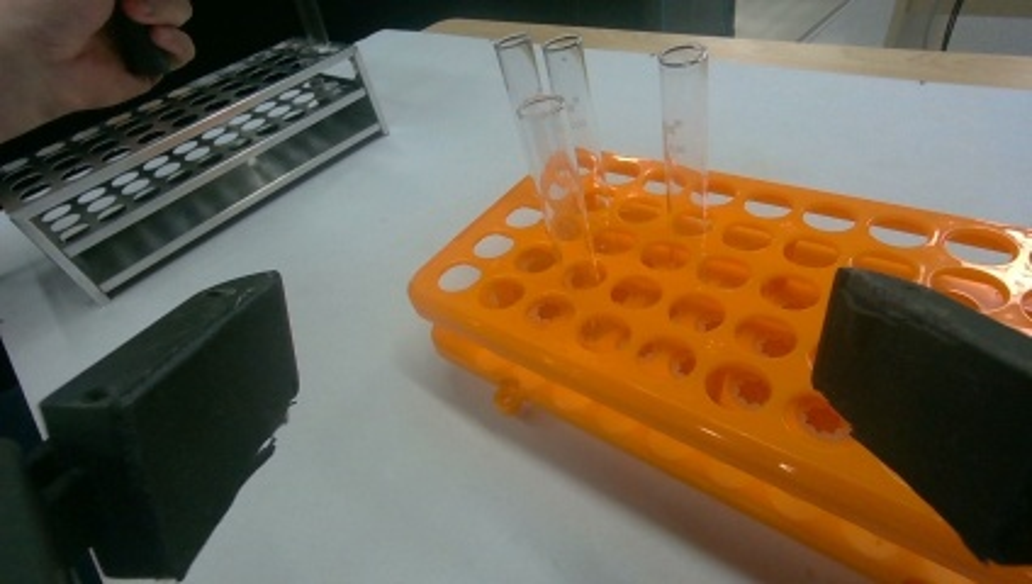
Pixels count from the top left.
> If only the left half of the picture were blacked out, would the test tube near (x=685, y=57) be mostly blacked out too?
no
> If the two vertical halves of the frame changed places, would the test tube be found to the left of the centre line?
yes
